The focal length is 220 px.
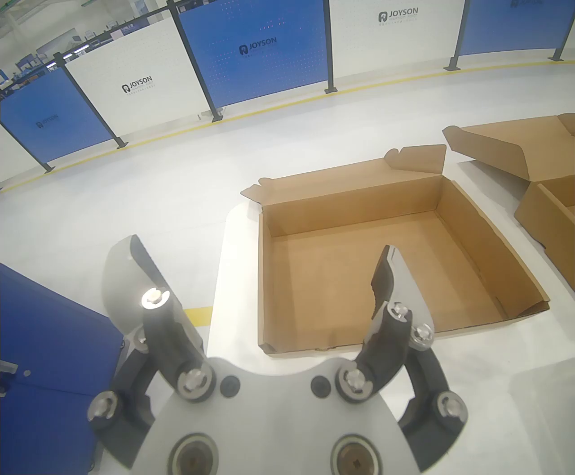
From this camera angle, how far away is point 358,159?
1.645m

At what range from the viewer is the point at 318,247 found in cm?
38.0

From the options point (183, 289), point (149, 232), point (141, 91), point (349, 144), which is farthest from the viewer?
point (141, 91)

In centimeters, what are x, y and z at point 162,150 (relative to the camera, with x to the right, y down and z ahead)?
(-141.7, -105.5, 256.9)

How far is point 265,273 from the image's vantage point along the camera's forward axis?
31.2 centimetres

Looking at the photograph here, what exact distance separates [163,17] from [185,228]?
225.7 centimetres

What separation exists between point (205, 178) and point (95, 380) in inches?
63.70

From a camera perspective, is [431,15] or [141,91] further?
[141,91]

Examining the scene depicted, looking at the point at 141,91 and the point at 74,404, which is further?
the point at 141,91

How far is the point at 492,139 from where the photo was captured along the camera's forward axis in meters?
0.350

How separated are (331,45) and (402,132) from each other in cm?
140.5

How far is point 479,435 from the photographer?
0.192 m

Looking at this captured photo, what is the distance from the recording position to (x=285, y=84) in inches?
101.23

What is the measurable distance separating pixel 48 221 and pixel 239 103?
2.607m

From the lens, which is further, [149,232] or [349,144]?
[349,144]

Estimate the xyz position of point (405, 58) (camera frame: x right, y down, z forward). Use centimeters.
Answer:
(149.9, -210.4, 237.7)

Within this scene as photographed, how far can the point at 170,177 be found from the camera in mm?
2135

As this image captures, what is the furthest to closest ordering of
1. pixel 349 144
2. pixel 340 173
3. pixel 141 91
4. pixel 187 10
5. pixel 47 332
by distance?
pixel 141 91
pixel 187 10
pixel 349 144
pixel 47 332
pixel 340 173

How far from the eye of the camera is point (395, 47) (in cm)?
227.9

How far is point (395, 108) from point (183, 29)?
230.5 cm

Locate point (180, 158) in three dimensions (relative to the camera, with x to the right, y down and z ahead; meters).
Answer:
(-1.075, -0.873, 2.333)

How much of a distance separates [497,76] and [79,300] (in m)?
4.481

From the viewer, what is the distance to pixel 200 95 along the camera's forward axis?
260.9 centimetres
